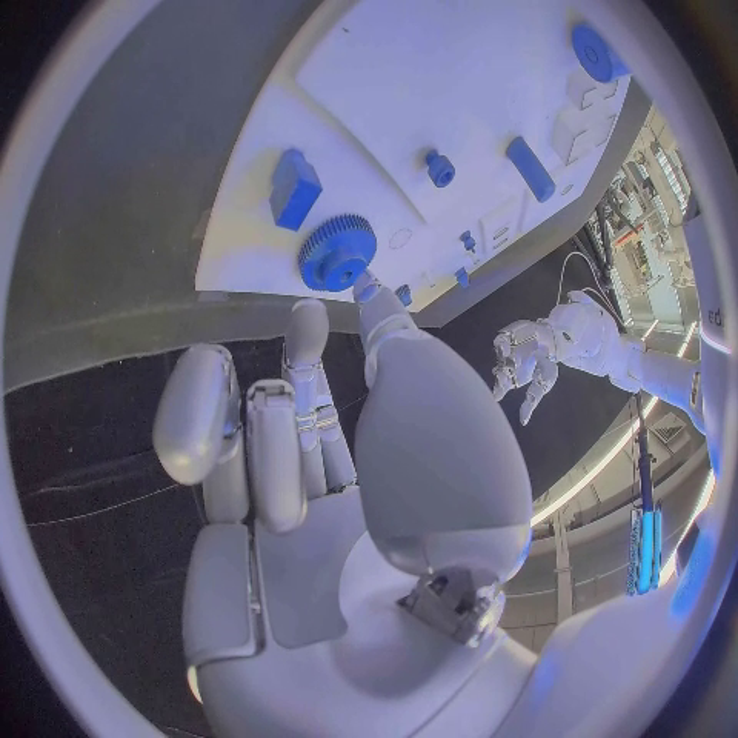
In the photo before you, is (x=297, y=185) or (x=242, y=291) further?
(x=242, y=291)

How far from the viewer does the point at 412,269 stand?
0.779 ft

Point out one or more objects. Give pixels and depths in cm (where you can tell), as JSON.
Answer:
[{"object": "blue bar", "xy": [529, 168]}, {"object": "gear", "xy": [339, 251], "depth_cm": 12.5}, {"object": "blue block", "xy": [294, 188], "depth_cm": 6.5}]

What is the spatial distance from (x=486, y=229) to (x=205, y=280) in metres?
0.278

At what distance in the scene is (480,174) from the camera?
0.107 meters

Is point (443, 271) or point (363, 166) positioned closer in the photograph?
point (363, 166)

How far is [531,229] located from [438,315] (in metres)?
0.324

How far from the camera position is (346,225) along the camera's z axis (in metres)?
0.118

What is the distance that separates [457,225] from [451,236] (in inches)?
0.64

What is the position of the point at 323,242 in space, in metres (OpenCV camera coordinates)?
(-0.024, -0.062, 0.118)

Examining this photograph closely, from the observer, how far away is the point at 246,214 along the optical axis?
0.088 m

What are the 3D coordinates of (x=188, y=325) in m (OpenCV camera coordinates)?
(-0.142, -0.028, 0.134)

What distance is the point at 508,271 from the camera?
18.02 inches

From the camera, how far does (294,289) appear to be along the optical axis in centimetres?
17.0

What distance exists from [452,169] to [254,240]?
0.374 feet

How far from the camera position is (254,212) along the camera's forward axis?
89 millimetres

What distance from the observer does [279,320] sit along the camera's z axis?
208 millimetres

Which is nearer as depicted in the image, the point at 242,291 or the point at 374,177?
the point at 374,177
